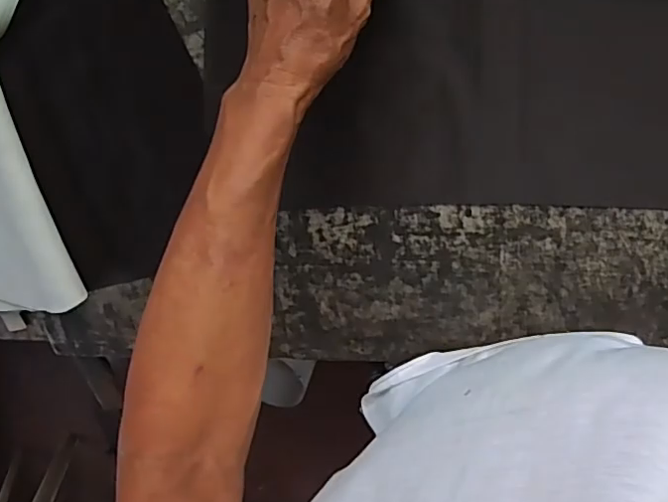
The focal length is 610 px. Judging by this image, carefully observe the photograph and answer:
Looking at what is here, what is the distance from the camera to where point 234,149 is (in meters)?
0.328

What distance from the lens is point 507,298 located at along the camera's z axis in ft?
1.549

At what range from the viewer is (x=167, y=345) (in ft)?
1.026

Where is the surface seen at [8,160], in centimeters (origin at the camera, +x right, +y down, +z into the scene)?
(-29.5, -9.0, 49.0)

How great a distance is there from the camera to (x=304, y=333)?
53.3cm

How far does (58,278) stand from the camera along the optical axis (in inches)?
20.93

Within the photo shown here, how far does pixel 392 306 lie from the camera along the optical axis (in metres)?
0.499

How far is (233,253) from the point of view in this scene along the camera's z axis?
1.076 ft

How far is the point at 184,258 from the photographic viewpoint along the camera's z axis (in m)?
0.324

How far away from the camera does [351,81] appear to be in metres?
0.423
